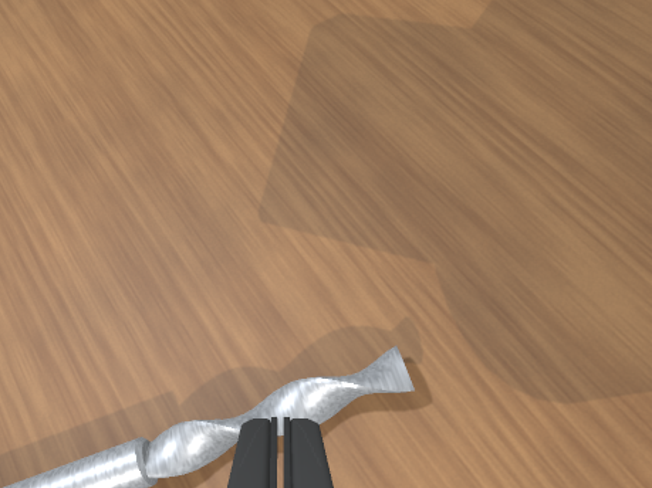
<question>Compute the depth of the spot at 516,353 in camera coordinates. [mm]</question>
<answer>about 155 mm</answer>
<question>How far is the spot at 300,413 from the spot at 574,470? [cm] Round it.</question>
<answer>about 7 cm</answer>
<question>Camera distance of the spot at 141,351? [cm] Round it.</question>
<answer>about 17 cm</answer>
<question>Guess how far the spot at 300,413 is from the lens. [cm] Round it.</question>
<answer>about 15 cm</answer>
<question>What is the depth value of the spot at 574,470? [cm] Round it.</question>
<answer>about 14 cm</answer>
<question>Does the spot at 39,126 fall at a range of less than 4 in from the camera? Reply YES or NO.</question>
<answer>NO</answer>
